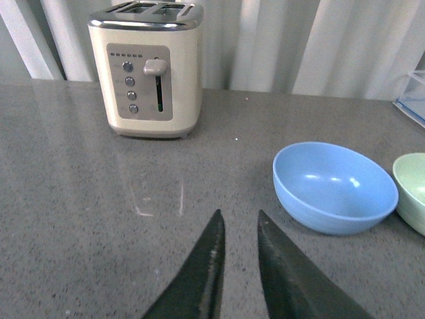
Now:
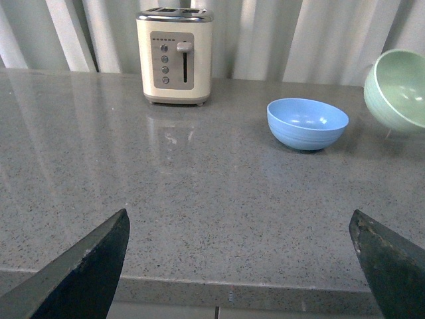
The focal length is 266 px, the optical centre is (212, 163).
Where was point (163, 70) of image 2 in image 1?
[129, 96]
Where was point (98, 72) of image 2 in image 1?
[65, 79]
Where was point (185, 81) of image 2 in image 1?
[160, 110]
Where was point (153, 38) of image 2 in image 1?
[111, 53]
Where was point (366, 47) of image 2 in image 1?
[401, 52]
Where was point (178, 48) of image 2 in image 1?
[145, 70]
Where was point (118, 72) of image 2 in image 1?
[89, 80]
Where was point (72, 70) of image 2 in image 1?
[32, 76]
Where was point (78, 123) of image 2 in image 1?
[12, 173]
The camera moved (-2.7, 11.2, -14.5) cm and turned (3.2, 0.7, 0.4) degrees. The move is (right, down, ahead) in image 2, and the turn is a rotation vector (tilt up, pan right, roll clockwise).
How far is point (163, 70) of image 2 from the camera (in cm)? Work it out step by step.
Match in image 1: (129, 96)
Lens distortion: small
With the camera's turn undone = (129, 96) rotated by (-3.2, -0.7, -0.4) degrees = (126, 112)
Disparity in y = 112 - 70 = 42 px
Pixels from centre = 112 - 163 = -51 px
Depth = (focal length * move down - pixels from centre * move ahead) / disparity = (266 * 11.2 - (-51) * (-14.5)) / 42 = (2979.2 - 739.5) / 42 = 2239.7 / 42 = 53.3 cm
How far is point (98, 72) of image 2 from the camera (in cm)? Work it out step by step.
Match in image 1: (65, 79)
Lens distortion: small
With the camera's turn undone = (65, 79) rotated by (-3.2, -0.7, -0.4) degrees = (63, 96)
Disparity in x = 63 - 98 = -35 px
Pixels from centre = 63 - 212 = -149 px
Depth = (focal length * move right - pixels from centre * move ahead) / disparity = (266 * (-2.7) - (-149) * (-14.5)) / (-35) = (-718.2 - 2160.5) / (-35) = -2878.7 / (-35) = 82.2 cm
